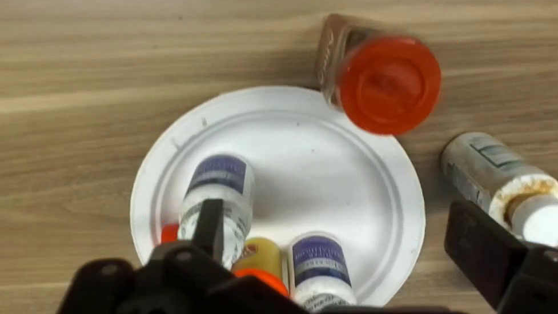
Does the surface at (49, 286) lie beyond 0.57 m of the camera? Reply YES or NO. NO
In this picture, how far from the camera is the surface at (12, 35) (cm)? 27.3 cm
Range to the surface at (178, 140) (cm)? 28.4 cm
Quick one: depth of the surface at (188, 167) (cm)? 30.1 cm
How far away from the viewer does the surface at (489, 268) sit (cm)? 13.5 cm
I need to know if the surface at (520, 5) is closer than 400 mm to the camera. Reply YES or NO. YES
